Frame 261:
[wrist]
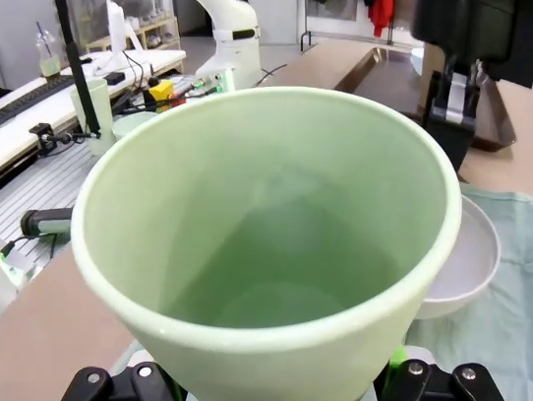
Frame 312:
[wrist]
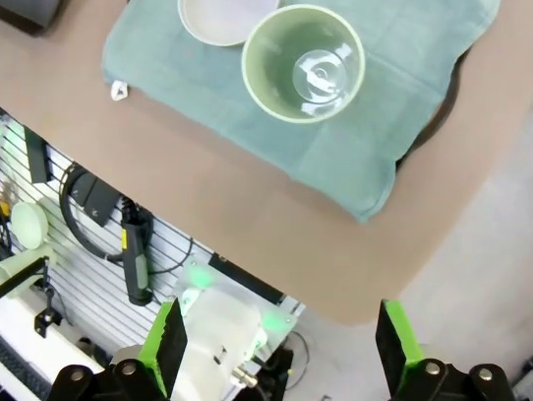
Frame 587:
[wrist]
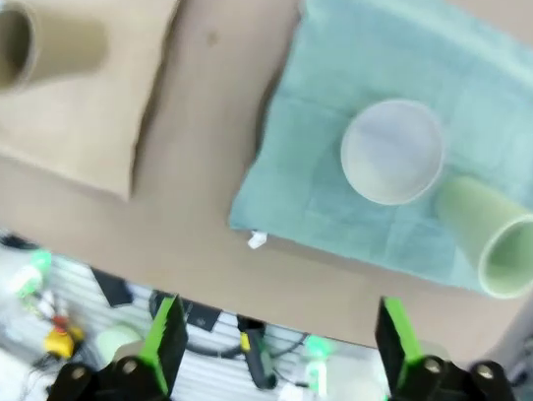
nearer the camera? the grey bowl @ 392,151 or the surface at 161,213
The grey bowl @ 392,151, it seems.
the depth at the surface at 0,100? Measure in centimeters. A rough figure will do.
Looks like 42 cm.
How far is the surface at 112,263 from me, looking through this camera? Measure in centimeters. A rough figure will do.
That's 50 cm.
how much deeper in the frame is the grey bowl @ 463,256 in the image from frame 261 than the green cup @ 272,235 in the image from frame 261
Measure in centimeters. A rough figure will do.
Looks like 9 cm.
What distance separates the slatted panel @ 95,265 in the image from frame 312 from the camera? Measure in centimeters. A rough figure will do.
About 74 cm from the camera.
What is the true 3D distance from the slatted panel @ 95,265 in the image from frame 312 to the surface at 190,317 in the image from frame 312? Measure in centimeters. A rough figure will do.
Roughly 31 cm in a straight line.
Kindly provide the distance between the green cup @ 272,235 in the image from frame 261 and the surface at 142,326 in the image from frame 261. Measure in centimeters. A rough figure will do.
I get 9 cm.
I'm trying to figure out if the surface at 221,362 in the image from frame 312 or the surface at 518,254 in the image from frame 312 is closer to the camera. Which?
The surface at 221,362 in the image from frame 312, by the look of it.
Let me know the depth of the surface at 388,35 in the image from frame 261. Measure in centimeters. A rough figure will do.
I'd estimate 377 cm.
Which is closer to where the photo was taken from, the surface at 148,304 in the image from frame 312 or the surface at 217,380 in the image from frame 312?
Going with the surface at 217,380 in the image from frame 312.
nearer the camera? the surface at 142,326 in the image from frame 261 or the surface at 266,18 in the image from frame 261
Should be the surface at 142,326 in the image from frame 261.
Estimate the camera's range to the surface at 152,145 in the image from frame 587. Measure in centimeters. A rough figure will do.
About 43 cm.
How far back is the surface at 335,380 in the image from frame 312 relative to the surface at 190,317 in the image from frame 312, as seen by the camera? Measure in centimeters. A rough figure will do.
The surface at 335,380 in the image from frame 312 sits 103 cm further back.
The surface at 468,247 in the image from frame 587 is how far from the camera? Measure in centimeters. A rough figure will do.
The surface at 468,247 in the image from frame 587 sits about 31 cm away.
